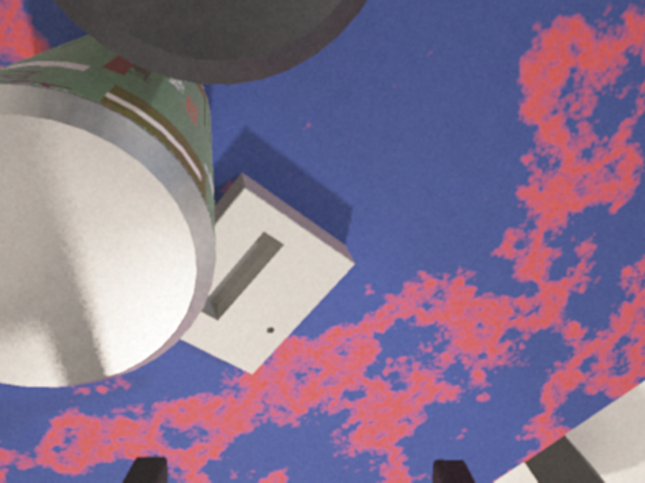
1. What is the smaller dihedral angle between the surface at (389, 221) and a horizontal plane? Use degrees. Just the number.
0
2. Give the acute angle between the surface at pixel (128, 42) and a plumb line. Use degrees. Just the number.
46
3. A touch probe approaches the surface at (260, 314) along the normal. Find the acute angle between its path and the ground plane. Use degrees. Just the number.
90
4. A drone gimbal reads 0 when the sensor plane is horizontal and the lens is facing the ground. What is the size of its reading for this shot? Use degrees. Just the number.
31
